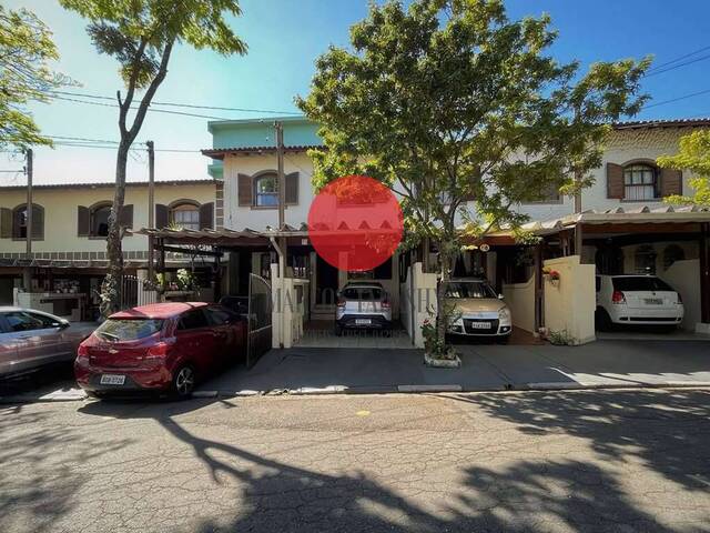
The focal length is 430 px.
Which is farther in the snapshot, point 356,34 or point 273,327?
point 273,327

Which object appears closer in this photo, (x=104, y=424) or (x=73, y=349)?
(x=104, y=424)

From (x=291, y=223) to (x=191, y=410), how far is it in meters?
10.3

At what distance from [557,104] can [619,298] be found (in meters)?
6.38

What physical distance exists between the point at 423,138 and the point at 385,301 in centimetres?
491

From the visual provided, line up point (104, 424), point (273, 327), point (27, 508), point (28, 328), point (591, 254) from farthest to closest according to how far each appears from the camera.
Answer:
point (591, 254)
point (273, 327)
point (28, 328)
point (104, 424)
point (27, 508)

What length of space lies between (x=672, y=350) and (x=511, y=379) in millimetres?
4935

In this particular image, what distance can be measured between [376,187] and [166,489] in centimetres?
745

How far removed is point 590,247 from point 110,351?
16.3 meters

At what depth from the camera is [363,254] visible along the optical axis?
632 inches

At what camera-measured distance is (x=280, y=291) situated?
10805 mm

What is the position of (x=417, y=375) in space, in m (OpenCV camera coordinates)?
(1.18, 2.05, 8.11)

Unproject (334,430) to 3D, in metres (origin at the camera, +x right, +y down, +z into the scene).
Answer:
(-0.26, 2.04, 5.39)

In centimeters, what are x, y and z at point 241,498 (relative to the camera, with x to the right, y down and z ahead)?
(-95, 193, 361)

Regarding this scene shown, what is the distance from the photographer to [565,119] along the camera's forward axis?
821cm

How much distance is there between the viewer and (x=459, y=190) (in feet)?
28.2

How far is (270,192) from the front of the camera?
16.3 metres

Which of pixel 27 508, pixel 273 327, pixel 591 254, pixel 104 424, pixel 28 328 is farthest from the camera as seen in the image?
pixel 591 254

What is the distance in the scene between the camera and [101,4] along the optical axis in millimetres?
9438

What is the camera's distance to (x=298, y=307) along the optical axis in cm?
1237

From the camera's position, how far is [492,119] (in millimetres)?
8602

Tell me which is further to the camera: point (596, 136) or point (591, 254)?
point (591, 254)

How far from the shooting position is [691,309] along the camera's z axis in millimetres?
12672
